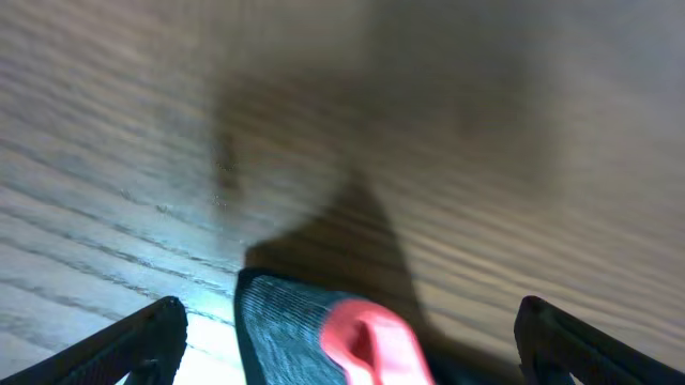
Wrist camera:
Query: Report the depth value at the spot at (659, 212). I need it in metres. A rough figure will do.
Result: 0.18 metres.
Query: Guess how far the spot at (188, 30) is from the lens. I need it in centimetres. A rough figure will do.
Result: 12 centimetres.
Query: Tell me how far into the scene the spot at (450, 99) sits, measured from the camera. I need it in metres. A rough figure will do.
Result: 0.15 metres.
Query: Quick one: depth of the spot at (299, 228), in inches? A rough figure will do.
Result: 6 inches.
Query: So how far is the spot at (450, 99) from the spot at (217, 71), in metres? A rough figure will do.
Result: 0.09 metres.
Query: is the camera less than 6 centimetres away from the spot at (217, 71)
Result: No.
